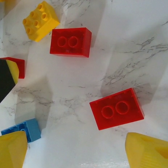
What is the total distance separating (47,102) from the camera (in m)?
0.213

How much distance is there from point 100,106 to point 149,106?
5.2cm

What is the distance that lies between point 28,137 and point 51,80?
88mm

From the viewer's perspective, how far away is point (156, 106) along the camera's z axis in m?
0.153

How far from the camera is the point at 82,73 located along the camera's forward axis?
0.189 meters

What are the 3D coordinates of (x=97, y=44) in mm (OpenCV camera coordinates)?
(17, -49, 180)

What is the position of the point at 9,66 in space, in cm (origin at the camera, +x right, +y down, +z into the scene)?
(-9.7, -2.3, 18.0)

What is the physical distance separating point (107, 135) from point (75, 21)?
0.506ft

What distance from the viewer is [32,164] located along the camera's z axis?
0.741ft

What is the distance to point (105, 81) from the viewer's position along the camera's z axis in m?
0.176

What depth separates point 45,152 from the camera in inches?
8.44

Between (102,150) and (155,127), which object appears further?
(102,150)

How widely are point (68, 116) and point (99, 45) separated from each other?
10.4 cm

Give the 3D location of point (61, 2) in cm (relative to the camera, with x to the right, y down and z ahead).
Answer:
(-3.2, -11.8, 20.2)

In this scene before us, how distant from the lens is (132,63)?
0.536 ft

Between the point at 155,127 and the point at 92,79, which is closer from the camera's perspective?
the point at 155,127

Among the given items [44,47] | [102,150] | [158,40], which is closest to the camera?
[158,40]

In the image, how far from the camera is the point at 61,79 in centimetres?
20.2

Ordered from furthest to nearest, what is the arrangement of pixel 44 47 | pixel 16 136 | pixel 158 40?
1. pixel 44 47
2. pixel 158 40
3. pixel 16 136

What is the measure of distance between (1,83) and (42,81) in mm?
61

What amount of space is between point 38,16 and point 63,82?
98 mm

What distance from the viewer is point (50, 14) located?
0.188m

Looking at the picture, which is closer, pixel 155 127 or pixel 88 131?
pixel 155 127
